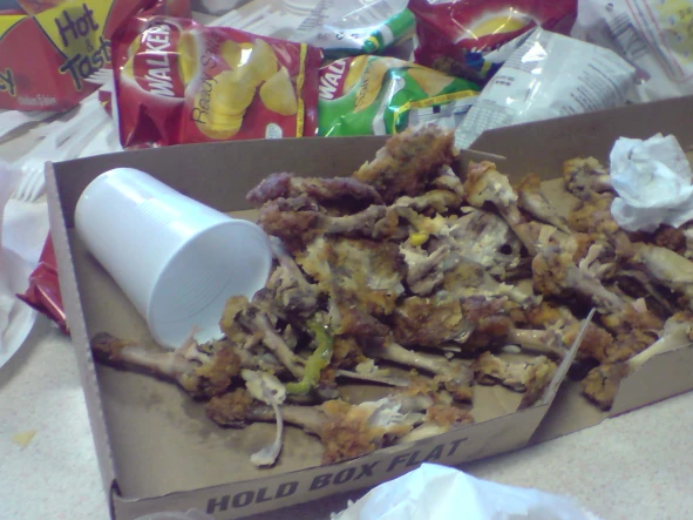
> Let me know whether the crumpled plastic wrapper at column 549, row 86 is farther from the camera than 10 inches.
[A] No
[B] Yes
B
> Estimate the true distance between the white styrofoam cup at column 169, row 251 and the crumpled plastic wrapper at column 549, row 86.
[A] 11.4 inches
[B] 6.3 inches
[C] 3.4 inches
A
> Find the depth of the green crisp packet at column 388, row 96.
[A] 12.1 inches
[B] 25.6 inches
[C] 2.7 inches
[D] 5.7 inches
B
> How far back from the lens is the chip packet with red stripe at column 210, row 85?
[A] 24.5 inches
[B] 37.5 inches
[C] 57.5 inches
A
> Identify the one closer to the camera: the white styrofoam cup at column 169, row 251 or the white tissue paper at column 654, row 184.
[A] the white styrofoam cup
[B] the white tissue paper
A
